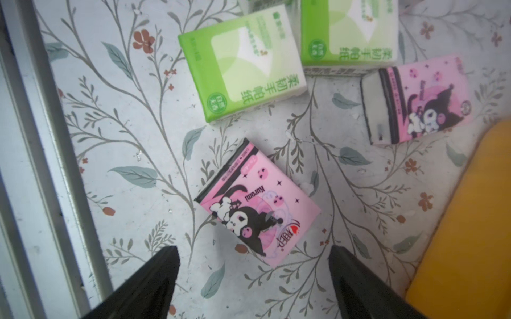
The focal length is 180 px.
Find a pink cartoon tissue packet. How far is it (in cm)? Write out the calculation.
Location: (251, 196)
Edges: (220, 169), (300, 238)
Apparent size = √((300 - 220)² + (238 - 169)²) = 106 px
True size ≈ 7.2 cm
Depth = focal length · true size / apparent size = 180 · 7.2 / 106 = 12.2 cm
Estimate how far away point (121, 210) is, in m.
0.136
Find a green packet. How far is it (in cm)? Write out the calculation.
Location: (242, 55)
Edges: (193, 79), (296, 47)
Apparent size = √((296 - 193)² + (79 - 47)²) = 108 px
True size ≈ 7.0 cm
Depth = focal length · true size / apparent size = 180 · 7.0 / 108 = 11.7 cm
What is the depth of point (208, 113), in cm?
11.5
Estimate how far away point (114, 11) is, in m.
0.130
